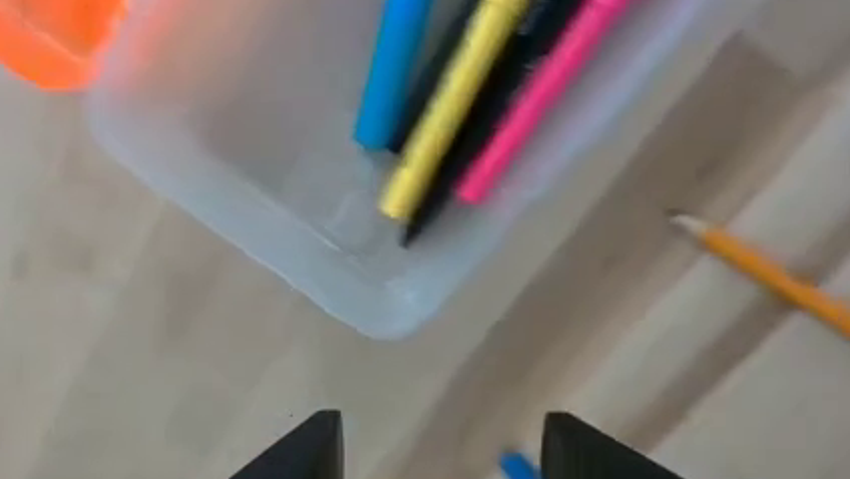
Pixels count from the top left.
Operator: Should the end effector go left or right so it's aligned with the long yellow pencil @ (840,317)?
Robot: right
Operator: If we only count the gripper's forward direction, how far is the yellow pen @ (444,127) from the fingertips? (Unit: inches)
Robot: 5 in
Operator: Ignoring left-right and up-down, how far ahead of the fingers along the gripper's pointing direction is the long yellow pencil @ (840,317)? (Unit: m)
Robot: 0.13 m
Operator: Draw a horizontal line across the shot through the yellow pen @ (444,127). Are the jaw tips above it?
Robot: no
